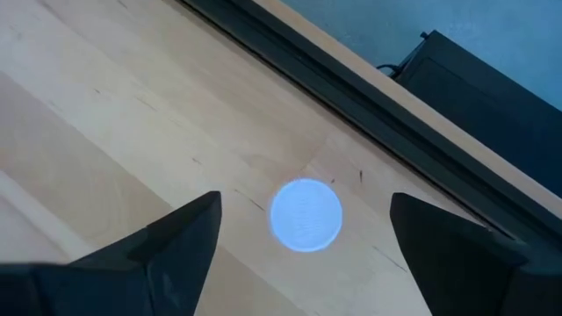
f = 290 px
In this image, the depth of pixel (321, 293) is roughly 6.3 inches.
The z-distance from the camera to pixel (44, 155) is 6.8 inches.
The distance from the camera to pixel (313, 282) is 6.3 inches.
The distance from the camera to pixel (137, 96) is 6.8 inches.
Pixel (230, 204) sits 6.5 inches from the camera.
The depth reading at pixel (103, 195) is 6.7 inches.
